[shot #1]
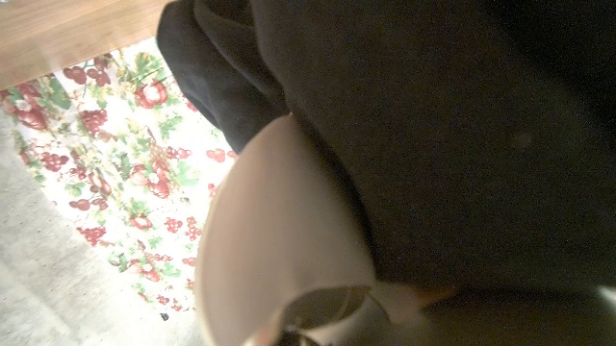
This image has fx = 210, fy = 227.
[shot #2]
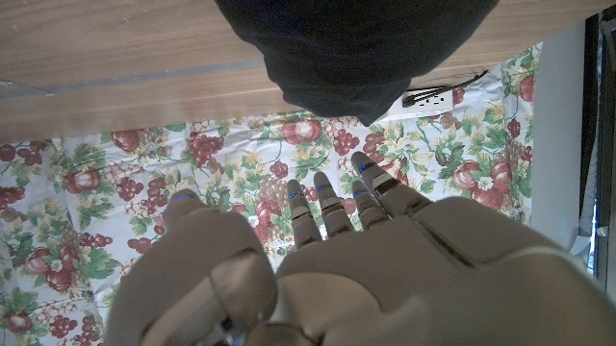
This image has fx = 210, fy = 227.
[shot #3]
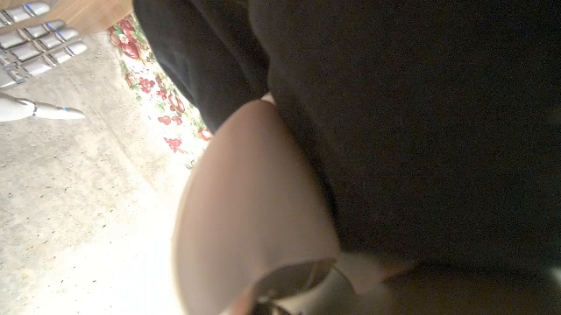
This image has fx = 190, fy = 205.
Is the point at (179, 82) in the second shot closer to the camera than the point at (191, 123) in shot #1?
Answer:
Yes.
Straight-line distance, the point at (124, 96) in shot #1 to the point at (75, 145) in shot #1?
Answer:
Around 20.5 centimetres.
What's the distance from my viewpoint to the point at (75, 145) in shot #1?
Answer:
Around 56.7 centimetres.
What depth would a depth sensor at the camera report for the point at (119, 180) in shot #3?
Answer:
Around 102.9 centimetres.
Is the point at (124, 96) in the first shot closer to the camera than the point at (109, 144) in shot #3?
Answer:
Yes.
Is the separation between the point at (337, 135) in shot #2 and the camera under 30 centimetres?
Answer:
No.
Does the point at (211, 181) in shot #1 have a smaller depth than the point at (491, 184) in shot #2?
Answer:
No.
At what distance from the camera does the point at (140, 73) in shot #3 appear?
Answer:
Around 104.4 centimetres.
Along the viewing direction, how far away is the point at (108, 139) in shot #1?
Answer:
Around 56.1 centimetres.
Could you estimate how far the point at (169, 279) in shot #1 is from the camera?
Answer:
Around 78.5 centimetres.
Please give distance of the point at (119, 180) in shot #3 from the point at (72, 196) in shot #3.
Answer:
Around 18.9 centimetres.
